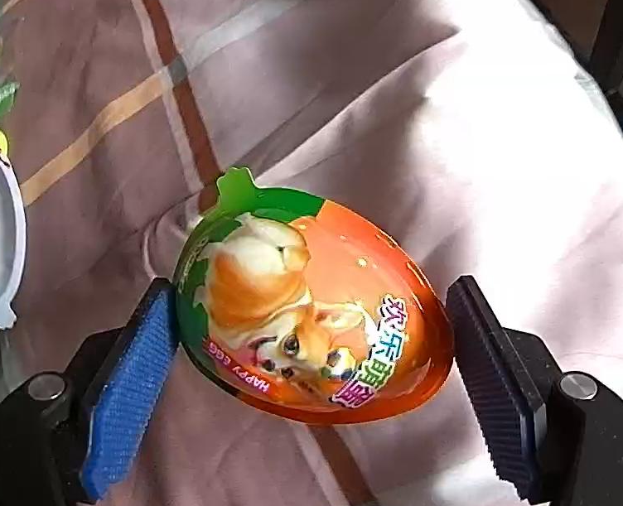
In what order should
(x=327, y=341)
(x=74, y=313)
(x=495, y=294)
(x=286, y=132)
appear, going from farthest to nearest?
(x=74, y=313)
(x=286, y=132)
(x=495, y=294)
(x=327, y=341)

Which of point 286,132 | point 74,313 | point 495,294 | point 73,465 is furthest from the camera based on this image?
point 74,313

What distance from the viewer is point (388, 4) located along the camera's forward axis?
16.2cm

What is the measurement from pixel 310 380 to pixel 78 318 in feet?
0.493

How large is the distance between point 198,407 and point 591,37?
0.668 m

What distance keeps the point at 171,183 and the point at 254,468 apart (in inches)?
4.57

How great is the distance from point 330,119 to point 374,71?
2.2cm

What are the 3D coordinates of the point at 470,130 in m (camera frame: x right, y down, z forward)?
(0.046, -0.034, 0.139)

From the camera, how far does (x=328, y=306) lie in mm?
99

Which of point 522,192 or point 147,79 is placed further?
point 147,79

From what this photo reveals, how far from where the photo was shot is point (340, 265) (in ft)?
0.337

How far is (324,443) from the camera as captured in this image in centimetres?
15.6

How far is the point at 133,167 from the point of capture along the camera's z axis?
0.706 feet

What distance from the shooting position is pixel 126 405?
0.274ft

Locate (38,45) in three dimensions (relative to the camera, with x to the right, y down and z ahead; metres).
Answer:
(-0.185, -0.131, 0.285)

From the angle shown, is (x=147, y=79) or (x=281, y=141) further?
(x=147, y=79)

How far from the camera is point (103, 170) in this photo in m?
0.225

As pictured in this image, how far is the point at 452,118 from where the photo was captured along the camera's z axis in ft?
0.458

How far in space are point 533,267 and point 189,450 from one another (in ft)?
0.438

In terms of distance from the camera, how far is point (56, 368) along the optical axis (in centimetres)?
21.2

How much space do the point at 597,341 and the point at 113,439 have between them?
0.393 feet

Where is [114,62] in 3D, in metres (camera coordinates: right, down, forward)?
(-0.105, -0.097, 0.240)

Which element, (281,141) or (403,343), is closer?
(403,343)
